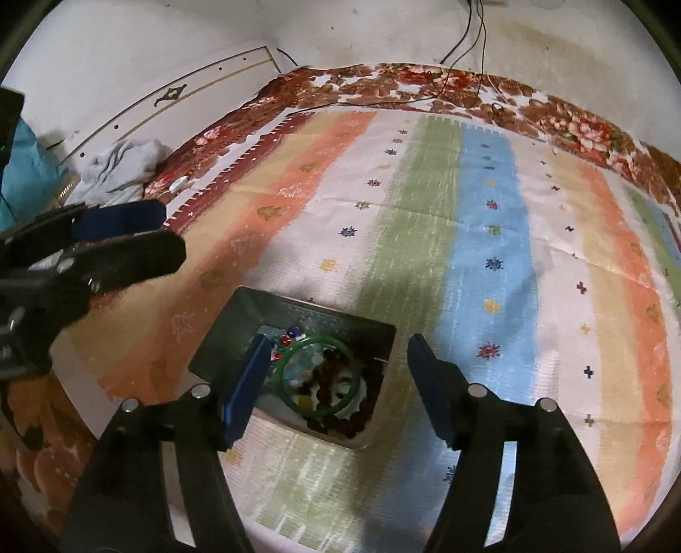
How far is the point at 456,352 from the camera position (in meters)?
0.221

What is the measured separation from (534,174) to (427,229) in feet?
1.014

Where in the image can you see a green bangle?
(321, 410)

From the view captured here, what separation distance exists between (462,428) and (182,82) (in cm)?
113.1

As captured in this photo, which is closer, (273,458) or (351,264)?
(273,458)

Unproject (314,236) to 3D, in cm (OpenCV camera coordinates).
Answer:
(-3.4, -5.0, 33.8)

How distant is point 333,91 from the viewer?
0.745 meters

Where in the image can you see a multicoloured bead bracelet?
[292,334]

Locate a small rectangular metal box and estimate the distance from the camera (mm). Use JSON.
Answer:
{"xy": [238, 323], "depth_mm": 225}

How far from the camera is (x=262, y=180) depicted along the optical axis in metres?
0.453

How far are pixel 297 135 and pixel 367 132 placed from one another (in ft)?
0.557

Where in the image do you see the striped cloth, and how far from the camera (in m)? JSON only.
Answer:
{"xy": [468, 212], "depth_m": 0.335}

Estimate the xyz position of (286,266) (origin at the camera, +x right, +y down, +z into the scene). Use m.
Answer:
(-0.066, -0.011, 0.312)

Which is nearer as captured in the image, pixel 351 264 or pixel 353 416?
pixel 353 416

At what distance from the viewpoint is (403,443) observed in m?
0.177

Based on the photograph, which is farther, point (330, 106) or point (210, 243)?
point (330, 106)

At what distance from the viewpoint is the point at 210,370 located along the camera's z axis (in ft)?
0.610

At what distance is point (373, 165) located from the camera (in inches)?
17.09

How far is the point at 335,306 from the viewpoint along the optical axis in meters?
0.273

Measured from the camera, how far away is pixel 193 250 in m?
0.349

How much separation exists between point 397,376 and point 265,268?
198 millimetres
